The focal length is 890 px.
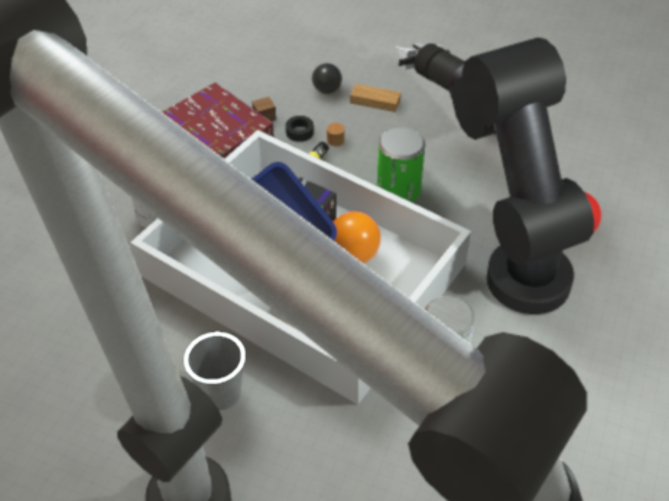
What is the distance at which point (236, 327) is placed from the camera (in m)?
1.28

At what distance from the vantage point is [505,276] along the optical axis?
1316 millimetres

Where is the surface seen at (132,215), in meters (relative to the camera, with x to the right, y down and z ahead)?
(-0.327, -0.056, 1.449)

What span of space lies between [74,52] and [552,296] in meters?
0.85

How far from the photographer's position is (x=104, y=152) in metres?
0.60

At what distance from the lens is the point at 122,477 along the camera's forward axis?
1.15 m

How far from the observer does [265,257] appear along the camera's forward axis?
565 mm

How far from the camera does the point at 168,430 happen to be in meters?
0.94

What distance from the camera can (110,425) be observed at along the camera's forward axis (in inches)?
47.20

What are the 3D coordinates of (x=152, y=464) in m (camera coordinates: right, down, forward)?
(-0.193, 0.226, 0.962)

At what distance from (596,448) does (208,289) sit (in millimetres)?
560

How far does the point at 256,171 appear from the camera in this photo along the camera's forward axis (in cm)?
150.7

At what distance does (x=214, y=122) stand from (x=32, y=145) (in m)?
0.85

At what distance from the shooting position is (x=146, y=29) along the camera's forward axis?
178.9cm

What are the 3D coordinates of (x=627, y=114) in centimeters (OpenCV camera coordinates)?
(53.2, -24.6, 160.7)

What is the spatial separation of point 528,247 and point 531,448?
0.72 metres
